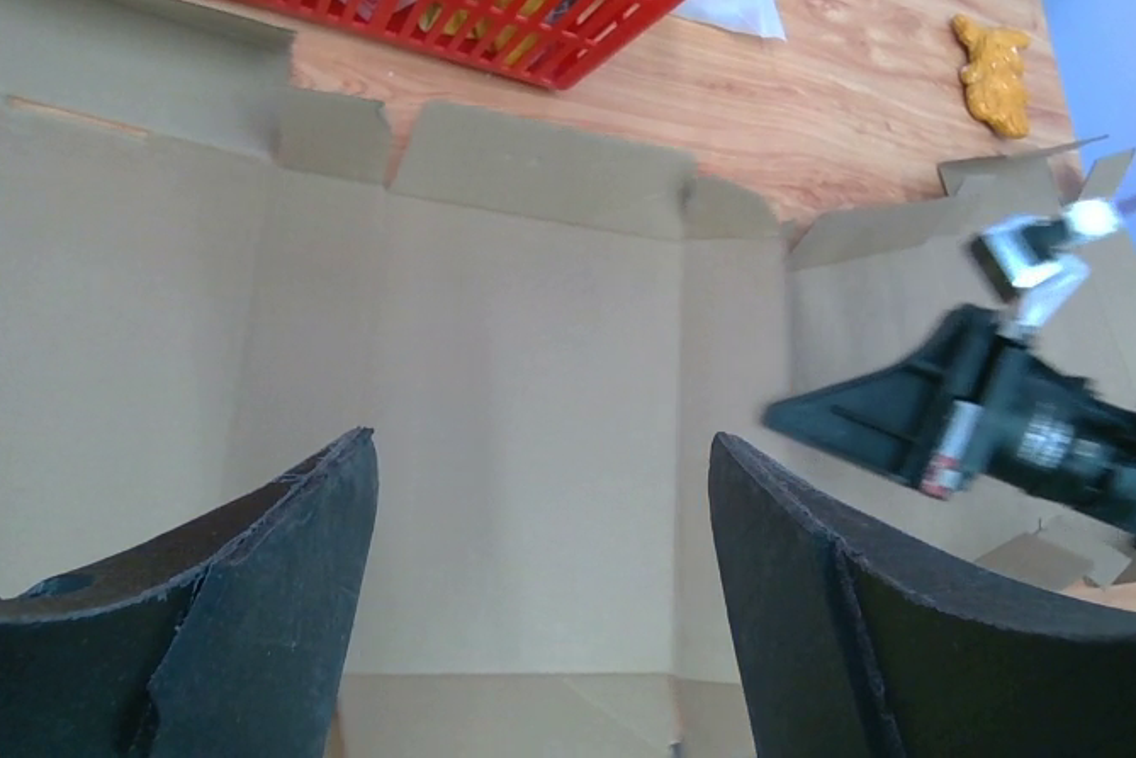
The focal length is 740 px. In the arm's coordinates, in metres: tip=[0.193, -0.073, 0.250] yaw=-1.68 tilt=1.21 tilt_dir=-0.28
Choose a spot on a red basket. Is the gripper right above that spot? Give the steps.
Red basket: at (522, 9)
Spot straight below the gripper: (334, 513)
Offset right in the picture ≈ 0.063 m
Offset up in the picture ≈ 0.264 m
Picture right, in the arm's axes = (cos(yaw), sin(yaw)) = (cos(-1.68), sin(-1.68)) = (-0.109, -0.994)
Picture up, in the arm's axes = (-sin(yaw), cos(yaw)) = (0.994, -0.109)
Move = offset right · picture right + offset up · picture up = 0.063 · (-0.109, -0.994) + 0.264 · (0.994, -0.109) = (0.256, -0.091) m
New position = tip + move = (0.193, -0.073) + (0.256, -0.091) = (0.449, -0.164) m
Length of the move = √(0.256² + (-0.091)²) = 0.272 m
Lined up (within 0.02 m)? 0.272 ≥ 0.02, so no
